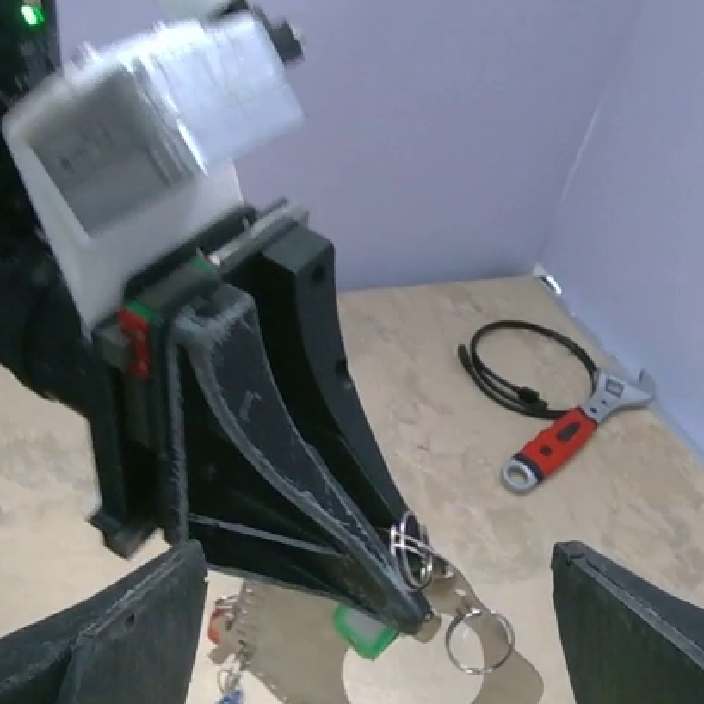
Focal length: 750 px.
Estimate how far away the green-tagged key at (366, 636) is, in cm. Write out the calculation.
Real span ≈ 2.1 cm
Edges: (334, 621), (387, 646)
Span in pixels = √((387 - 334)² + (646 - 621)²) = 59 px
Distance = focal length · real span / span in pixels = 750 · 2.1 / 59 = 26.7 cm
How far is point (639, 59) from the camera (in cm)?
79.5
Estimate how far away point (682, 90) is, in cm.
75.3
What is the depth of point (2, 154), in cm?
20.2
